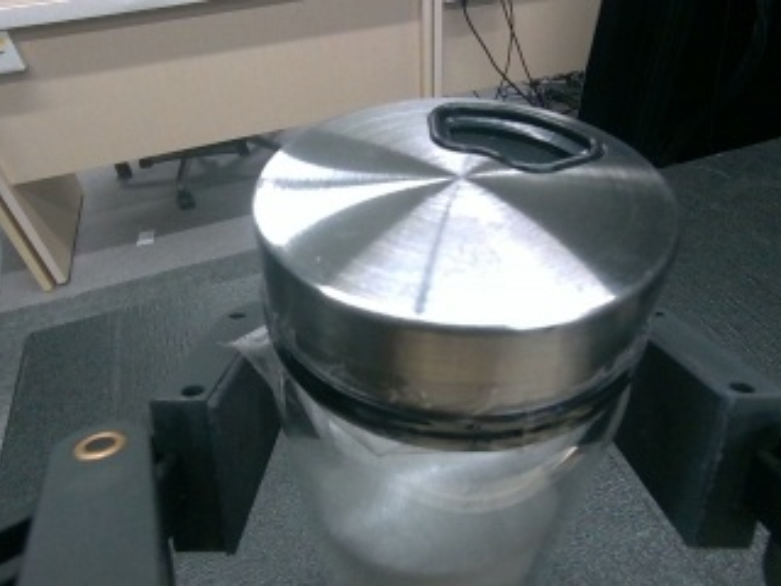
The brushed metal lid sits 6.3 centimeters from the camera.
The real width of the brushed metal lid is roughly 4.6 centimeters.
